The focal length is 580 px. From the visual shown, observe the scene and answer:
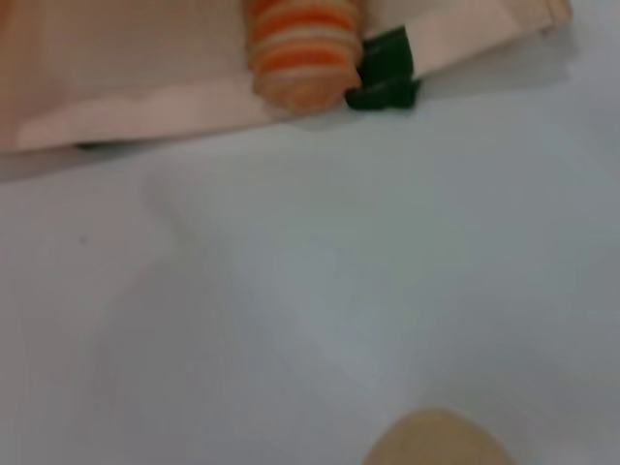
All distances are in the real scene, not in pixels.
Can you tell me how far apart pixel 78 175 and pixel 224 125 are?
0.082m

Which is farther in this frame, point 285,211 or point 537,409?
point 285,211

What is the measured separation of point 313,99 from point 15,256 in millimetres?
169

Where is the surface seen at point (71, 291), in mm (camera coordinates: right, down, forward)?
(-119, 28, 286)

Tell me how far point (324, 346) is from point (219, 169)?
4.27 inches

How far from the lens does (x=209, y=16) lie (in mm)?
320

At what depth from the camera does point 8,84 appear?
309mm

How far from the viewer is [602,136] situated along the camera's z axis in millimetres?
283

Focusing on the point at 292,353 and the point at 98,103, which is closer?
the point at 292,353

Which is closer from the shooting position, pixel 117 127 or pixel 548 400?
pixel 548 400

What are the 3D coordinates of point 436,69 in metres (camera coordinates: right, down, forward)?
(0.057, -0.078, 0.281)

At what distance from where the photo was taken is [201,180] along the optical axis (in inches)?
11.90

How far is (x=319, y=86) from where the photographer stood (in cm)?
28.2

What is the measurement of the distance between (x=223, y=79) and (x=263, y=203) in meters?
0.073

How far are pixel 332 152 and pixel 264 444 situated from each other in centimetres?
14.3

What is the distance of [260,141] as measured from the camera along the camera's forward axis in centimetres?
30.7

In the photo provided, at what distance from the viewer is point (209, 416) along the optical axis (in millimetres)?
253

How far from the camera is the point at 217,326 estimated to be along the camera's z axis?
0.269m

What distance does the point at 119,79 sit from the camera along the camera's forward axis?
313 mm

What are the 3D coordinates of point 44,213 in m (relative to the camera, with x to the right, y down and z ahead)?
(-0.141, -0.010, 0.306)

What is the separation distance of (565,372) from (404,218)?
0.312 ft
